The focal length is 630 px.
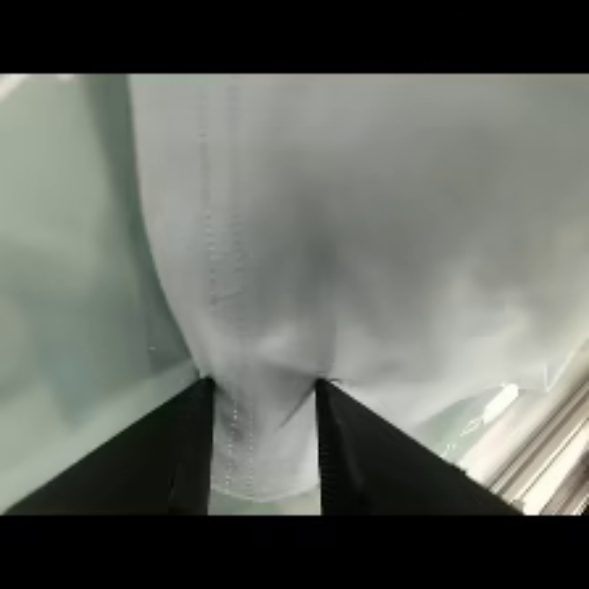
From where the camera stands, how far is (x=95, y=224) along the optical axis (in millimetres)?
135

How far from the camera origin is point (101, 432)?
0.159m

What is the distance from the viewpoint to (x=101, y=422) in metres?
0.157

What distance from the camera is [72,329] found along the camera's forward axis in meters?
0.142

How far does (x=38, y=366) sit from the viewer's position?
140 mm

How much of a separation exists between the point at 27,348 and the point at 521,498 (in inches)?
15.36

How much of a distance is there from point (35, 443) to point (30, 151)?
0.222 feet

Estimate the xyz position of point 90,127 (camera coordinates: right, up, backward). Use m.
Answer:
(-0.037, 0.035, -0.126)

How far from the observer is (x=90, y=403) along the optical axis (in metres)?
0.153

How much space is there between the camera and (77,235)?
5.25 inches

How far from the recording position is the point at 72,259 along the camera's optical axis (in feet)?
0.443

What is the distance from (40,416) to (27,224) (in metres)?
0.046

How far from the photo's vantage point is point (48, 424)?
0.483 ft

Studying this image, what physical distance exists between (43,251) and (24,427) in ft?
0.138

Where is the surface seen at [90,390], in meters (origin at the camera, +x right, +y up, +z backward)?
(-0.044, -0.021, -0.151)

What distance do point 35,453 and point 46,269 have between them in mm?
46

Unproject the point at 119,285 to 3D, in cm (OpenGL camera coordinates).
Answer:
(-3.6, 0.4, -14.5)

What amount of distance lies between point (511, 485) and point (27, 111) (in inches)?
15.13
